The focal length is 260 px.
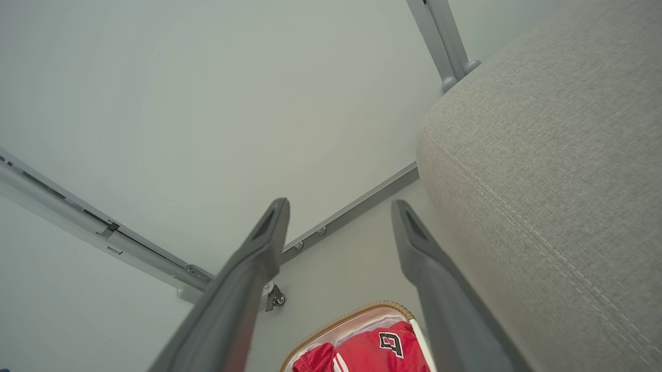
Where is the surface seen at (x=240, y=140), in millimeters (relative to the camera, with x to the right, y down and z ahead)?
(-240, -169, 669)

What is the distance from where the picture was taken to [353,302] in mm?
684

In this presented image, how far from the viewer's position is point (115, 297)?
619 millimetres

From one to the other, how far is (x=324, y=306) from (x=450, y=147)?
1.916 feet

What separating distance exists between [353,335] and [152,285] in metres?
0.606

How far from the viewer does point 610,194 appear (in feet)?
0.534

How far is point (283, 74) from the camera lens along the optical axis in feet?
1.937

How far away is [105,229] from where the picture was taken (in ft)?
2.337

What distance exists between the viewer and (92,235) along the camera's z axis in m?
0.654

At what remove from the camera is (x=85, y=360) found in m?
0.501

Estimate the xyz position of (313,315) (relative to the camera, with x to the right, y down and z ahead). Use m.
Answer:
(-0.054, 0.325, 0.743)

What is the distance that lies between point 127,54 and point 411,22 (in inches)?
24.45

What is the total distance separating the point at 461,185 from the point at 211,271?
0.915 meters

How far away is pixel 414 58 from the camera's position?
1.959 ft

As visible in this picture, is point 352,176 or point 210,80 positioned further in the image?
point 352,176

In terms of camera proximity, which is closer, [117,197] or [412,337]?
[412,337]

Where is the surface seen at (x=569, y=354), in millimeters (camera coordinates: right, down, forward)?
(174, 110, 175)

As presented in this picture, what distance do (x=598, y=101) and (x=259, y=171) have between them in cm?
67.6

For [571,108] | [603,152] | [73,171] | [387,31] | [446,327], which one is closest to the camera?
[446,327]

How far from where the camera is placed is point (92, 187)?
2.268 feet

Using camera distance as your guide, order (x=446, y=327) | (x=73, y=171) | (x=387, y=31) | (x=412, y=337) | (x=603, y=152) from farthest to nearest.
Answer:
(x=73, y=171)
(x=387, y=31)
(x=412, y=337)
(x=603, y=152)
(x=446, y=327)

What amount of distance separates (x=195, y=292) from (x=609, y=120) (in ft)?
3.149

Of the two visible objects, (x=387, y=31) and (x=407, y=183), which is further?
(x=407, y=183)
